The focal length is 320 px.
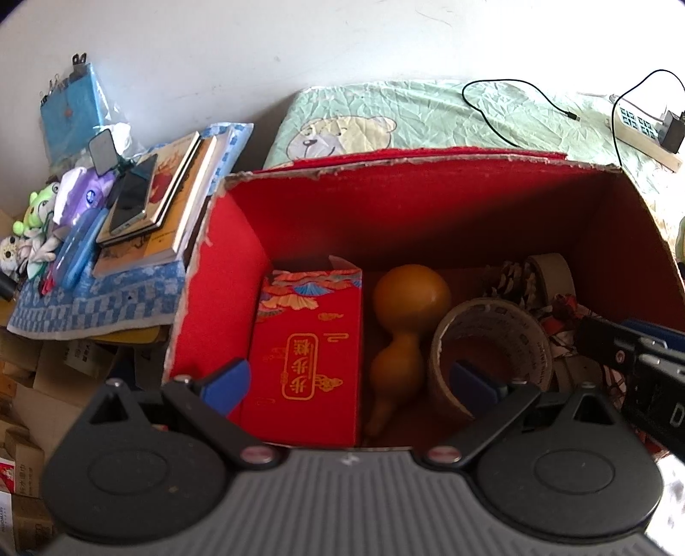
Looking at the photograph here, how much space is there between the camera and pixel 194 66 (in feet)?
1.48

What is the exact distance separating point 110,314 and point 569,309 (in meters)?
0.51

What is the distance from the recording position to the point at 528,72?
1.433 ft

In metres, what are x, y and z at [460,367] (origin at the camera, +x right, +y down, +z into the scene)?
(0.044, 0.034, 0.125)

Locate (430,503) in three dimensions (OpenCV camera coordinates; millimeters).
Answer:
(13, 38, 46)

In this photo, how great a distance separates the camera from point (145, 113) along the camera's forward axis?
0.52m

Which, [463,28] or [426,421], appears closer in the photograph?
[426,421]

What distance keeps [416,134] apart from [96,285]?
515mm

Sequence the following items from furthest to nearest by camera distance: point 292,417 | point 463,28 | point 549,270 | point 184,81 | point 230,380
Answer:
point 184,81, point 463,28, point 549,270, point 292,417, point 230,380

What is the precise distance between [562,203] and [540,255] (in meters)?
0.06

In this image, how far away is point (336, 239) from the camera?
0.807ft

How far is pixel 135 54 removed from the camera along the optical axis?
396 millimetres

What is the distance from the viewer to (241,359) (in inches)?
5.21

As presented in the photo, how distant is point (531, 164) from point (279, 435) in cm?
24.1

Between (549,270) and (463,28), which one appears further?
(463,28)

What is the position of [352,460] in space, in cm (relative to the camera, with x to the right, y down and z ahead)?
(0.0, 3.6, 5.8)

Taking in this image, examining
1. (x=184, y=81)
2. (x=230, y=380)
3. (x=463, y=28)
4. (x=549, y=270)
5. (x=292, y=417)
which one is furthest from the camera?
(x=184, y=81)

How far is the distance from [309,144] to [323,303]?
28.3 cm

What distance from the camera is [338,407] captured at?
0.632ft

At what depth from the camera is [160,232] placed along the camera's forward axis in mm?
366

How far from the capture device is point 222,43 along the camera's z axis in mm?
421

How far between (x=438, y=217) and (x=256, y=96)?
20.13 inches
